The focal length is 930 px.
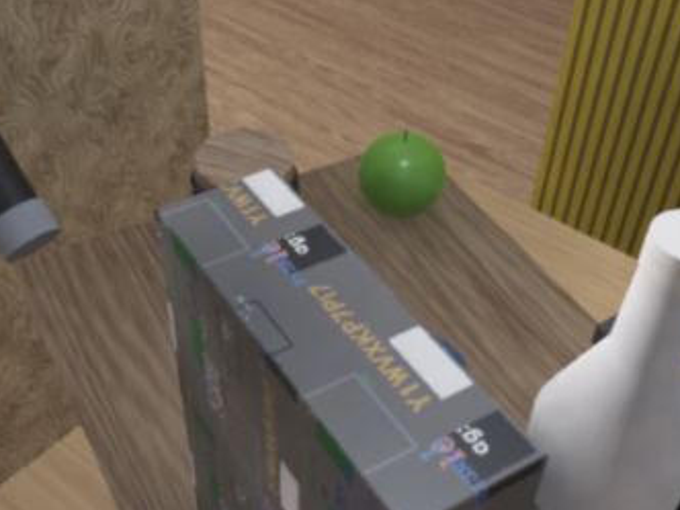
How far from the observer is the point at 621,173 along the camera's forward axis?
1.08 metres

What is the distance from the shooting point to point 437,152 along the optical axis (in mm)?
799

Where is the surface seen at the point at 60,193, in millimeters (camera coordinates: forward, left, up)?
(986, 296, 65)

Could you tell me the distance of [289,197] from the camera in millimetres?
412

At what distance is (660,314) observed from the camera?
0.36 m

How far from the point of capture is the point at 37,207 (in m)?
0.44

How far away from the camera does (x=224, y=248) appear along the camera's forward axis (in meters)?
0.39

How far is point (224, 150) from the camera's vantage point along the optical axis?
71.7 centimetres

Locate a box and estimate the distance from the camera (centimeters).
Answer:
[345, 470], 31.5 centimeters

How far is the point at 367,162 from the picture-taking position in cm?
79.6
